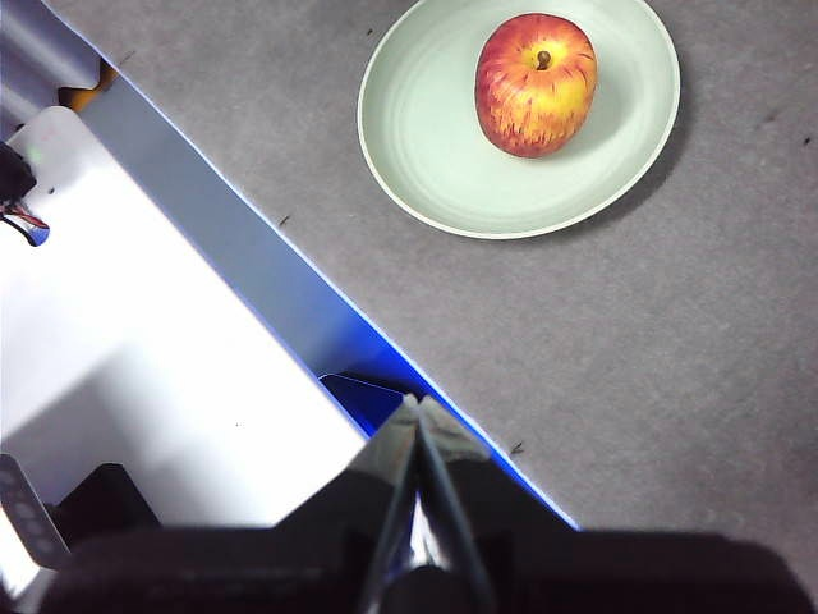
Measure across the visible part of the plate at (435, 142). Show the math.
True size ~ 19.7 cm
Opposite edges: (357, 120), (674, 120)
Size in pixels = 674 - 357 = 317 px
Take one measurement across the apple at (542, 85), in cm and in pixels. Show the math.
True size ~ 6.6 cm
Opposite edges: (476, 85), (596, 85)
Size in pixels = 596 - 476 = 120 px
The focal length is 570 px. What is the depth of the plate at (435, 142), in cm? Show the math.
Distance from the camera = focal length * true size / size in pixels = 570 * 19.7 / 317 = 35.4 cm
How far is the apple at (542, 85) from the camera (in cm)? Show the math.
Distance from the camera = focal length * true size / size in pixels = 570 * 6.6 / 120 = 31.4 cm
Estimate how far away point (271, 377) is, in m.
0.366
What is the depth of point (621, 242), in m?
0.347
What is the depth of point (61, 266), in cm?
42.7
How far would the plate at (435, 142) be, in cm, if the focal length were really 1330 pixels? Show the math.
Distance from the camera = focal length * true size / size in pixels = 1330 * 19.7 / 317 = 82.7 cm
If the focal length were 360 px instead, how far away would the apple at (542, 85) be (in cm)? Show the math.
Distance from the camera = focal length * true size / size in pixels = 360 * 6.6 / 120 = 19.8 cm
